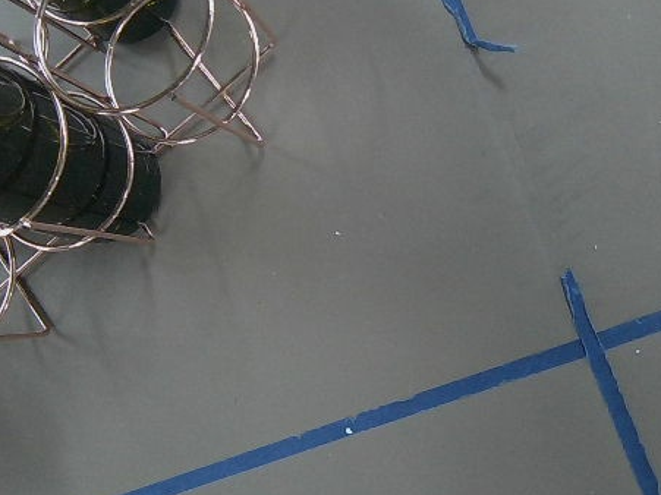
Camera distance of the spot at column 123, row 172 in mm? Approximately 371 mm
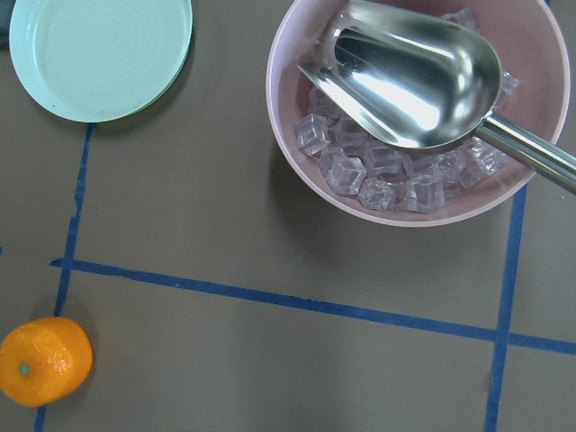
Camera distance of the spot at column 29, row 128 in mm? Approximately 417 mm
